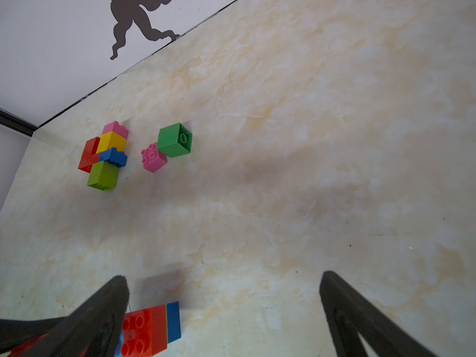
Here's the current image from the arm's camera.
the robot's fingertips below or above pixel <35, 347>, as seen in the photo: above
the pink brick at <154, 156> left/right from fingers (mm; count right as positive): -107
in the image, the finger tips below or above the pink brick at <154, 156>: below
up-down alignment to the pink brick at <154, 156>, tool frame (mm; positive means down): 29
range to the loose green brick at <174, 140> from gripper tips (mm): 218
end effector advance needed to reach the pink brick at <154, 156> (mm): 217
